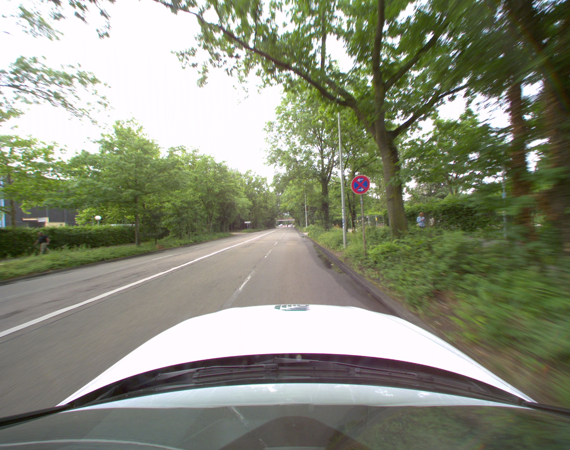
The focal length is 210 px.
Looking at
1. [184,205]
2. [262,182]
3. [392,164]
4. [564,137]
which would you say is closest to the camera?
[564,137]

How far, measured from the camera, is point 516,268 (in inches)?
113

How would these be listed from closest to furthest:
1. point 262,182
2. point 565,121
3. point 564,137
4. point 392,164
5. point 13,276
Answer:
point 565,121 → point 564,137 → point 392,164 → point 13,276 → point 262,182

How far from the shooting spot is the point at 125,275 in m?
6.88

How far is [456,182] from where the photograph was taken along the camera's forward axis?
3.48 metres

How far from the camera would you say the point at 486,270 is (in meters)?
2.98

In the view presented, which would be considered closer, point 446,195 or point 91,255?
point 446,195

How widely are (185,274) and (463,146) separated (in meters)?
7.34

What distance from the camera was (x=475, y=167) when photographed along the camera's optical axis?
3.13 m

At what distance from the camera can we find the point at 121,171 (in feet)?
47.8

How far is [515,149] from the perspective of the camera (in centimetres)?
334

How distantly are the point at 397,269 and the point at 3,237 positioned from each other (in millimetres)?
23362

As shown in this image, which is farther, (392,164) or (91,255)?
(91,255)

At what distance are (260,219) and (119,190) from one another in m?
64.0

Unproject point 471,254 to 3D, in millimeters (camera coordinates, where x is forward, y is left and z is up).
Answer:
(4037, -3453, -567)

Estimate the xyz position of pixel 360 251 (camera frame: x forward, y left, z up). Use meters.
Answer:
(7.21, -2.43, -0.93)

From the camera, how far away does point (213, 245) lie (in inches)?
718

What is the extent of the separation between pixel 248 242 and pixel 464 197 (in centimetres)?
1632

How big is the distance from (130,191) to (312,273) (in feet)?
43.7

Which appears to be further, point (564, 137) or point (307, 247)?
point (307, 247)

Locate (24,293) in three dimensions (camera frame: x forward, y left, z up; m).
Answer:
(5.43, 6.72, -1.76)

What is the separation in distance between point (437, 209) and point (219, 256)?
15318 mm

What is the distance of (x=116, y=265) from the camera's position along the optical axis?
962 centimetres
